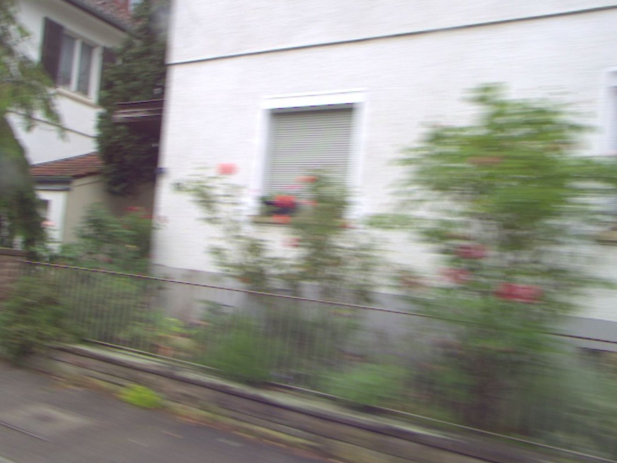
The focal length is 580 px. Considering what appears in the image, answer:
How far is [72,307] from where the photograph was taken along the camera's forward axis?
6.11 metres

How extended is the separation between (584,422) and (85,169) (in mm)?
12093

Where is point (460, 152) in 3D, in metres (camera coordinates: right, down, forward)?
(1.16, -0.57, 4.56)

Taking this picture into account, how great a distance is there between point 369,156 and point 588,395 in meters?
4.20

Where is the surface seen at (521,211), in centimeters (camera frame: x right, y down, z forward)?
(124, -10, 346)

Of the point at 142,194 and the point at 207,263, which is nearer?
the point at 207,263

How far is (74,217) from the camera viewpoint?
40.2 feet

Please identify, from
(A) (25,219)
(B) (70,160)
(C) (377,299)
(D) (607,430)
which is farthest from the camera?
(B) (70,160)

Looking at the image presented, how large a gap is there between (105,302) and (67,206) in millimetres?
6198

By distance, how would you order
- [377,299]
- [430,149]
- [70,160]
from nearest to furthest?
[430,149]
[377,299]
[70,160]

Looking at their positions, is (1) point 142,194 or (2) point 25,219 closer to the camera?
(2) point 25,219

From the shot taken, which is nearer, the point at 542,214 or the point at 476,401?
the point at 542,214

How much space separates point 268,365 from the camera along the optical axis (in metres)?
4.80

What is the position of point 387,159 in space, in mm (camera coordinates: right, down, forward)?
(991, -859, 7483)

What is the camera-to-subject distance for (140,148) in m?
11.8

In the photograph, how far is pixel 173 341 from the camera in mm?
5757

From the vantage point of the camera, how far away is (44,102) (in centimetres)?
890

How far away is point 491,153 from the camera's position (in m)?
4.62

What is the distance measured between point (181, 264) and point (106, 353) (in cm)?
344

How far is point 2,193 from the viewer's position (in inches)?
343

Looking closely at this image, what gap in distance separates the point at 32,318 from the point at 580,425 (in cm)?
527

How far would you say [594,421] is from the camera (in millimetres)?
4023

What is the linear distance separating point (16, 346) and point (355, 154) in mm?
4582
